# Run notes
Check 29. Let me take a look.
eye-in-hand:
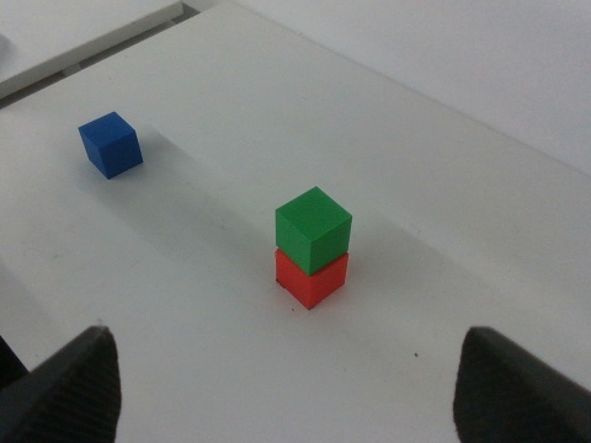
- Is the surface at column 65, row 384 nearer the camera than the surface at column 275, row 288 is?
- yes
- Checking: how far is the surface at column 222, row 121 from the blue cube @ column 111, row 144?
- 0.160 metres
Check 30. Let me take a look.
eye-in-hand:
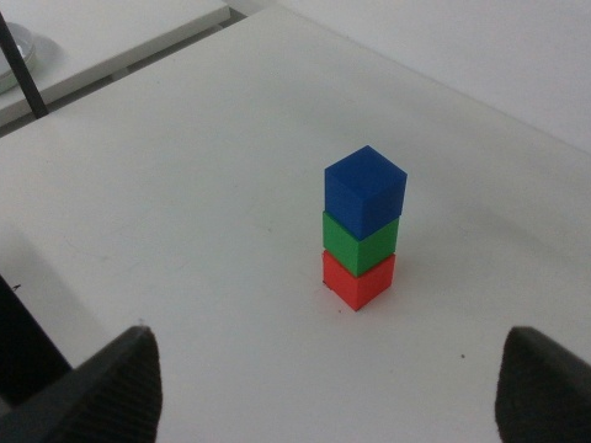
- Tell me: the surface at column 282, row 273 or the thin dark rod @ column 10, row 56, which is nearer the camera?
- the surface at column 282, row 273
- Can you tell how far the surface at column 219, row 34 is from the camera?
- 0.895 metres
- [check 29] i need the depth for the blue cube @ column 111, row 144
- 0.636 metres
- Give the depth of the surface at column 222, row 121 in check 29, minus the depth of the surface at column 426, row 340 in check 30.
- 0.209 metres
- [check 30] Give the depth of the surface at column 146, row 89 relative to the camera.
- 0.810 metres
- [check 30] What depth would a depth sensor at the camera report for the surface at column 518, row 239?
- 0.604 metres
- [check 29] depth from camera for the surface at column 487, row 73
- 0.689 metres
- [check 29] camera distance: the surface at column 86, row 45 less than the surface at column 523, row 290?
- no
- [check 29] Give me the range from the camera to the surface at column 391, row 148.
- 0.710 metres
